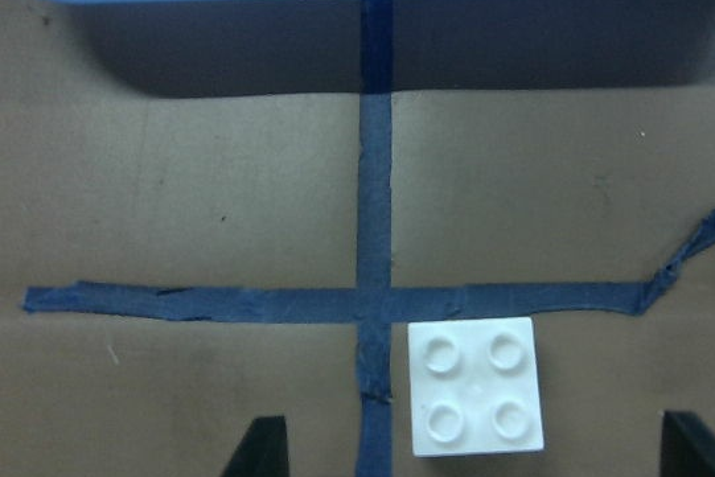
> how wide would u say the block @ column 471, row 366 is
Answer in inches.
1.2 in
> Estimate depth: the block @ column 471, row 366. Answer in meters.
0.156 m
